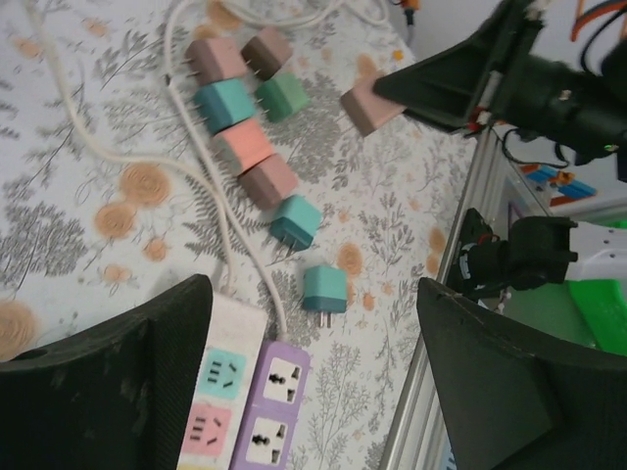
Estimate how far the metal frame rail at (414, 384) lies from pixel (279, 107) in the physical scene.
37.1 centimetres.

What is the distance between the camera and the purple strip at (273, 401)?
32.9 centimetres.

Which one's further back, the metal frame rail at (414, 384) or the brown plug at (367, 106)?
The metal frame rail.

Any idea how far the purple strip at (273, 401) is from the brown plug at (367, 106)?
26.8 centimetres.

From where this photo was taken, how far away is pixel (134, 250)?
31.3 centimetres.

